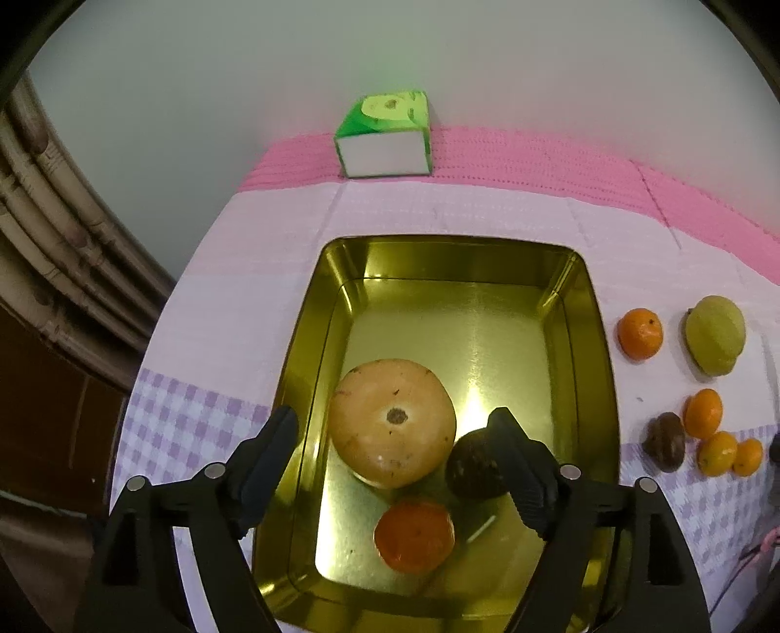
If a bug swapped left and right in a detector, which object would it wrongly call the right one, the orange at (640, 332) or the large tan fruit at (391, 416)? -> the large tan fruit
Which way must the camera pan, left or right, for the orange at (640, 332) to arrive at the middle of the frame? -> right
